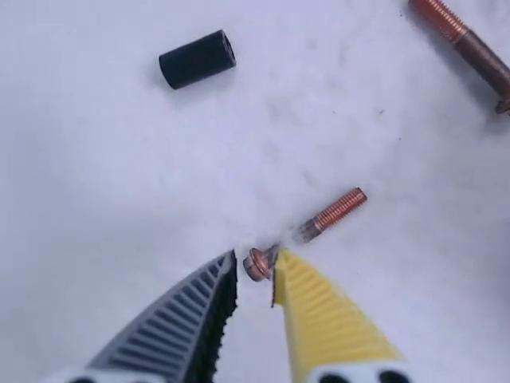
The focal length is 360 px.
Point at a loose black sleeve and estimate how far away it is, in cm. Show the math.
Location: (196, 58)
Edges: (164, 75), (231, 46)
Size in pixels = √((231 - 164)² + (75 - 46)²) = 73 px
Physical size ≈ 3.3 cm
Distance from the camera = focal length × physical size / size in pixels = 360 × 3.3 / 73 = 16.3 cm
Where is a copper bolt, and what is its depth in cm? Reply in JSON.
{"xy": [331, 215], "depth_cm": 17.9}
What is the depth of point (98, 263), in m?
0.211
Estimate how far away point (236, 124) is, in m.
0.181
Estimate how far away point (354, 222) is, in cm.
18.7
